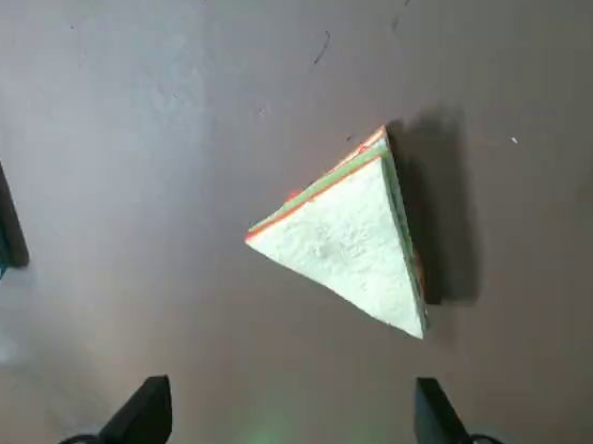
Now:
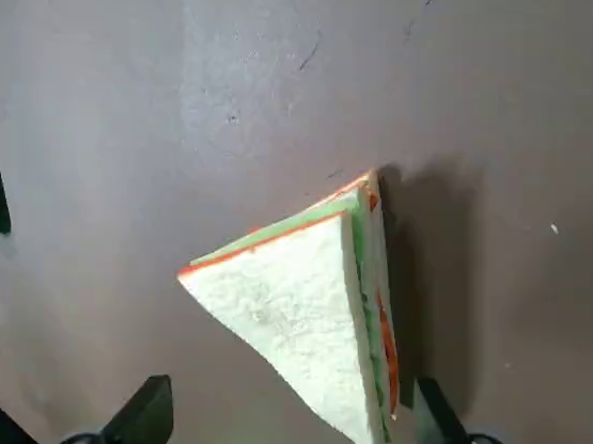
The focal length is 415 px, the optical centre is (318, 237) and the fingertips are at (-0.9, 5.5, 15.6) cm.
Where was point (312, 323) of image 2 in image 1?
[365, 243]
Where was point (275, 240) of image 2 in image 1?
[330, 187]
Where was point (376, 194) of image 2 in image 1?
[388, 143]
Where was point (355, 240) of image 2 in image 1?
[388, 175]
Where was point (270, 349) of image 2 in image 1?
[331, 276]
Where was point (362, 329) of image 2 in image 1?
[402, 239]
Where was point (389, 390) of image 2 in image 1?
[422, 288]
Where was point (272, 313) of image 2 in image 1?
[332, 245]
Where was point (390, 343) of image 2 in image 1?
[415, 252]
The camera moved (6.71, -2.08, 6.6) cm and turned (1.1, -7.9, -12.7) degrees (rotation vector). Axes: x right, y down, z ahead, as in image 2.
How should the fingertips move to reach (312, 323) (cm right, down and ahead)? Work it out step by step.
In image 1: (365, 243)
Lens distortion: small
Corrected for the turn = (365, 243) rotated by (-1.1, 7.9, 12.7) degrees = (420, 268)
Shift in x = 420 - 312 = 108 px
Pixels from centre = 420 - 318 = 102 px
Depth = (focal length * move right - pixels from centre * move ahead) / shift = (415 * 6.71 - 102 * 6.6) / 108 = (2784.65 - 673.2) / 108 = 2111.45 / 108 = 19.6 cm
Right of the camera = (x - centre x) * depth / focal length = (312 - 318) * 19.6 / 415 = -0.3 cm
Down from the camera = (y - centre y) * depth / focal length = (323 - 237) * 19.6 / 415 = 4.1 cm
Offset = (right, down, depth) - fingertips = (-0.3, 4.1, 19.6) - (-0.9, 5.5, 15.6) = (0.6, -1.4, 4.0) cm
Is that point where the fingertips would close? no
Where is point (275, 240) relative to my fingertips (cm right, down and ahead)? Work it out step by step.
In image 1: (330, 187)
Lens distortion: small
Corrected for the turn = (330, 187) rotated by (-1.1, 7.9, 12.7) degrees = (397, 205)
Shift in x = 397 - 275 = 122 px
Pixels from centre = 397 - 318 = 79 px
Depth = (focal length * move right - pixels from centre * move ahead) / shift = (415 * 6.71 - 79 * 6.6) / 122 = (2784.65 - 521.4) / 122 = 2263.25 / 122 = 18.6 cm
Right of the camera = (x - centre x) * depth / focal length = (275 - 318) * 18.6 / 415 = -1.9 cm
Down from the camera = (y - centre y) * depth / focal length = (240 - 237) * 18.6 / 415 = 0.1 cm
Offset = (right, down, depth) - fingertips = (-1.9, 0.1, 18.6) - (-0.9, 5.5, 15.6) = (-1.0, -5.4, 3.0) cm
Is that point where the fingertips would close? no
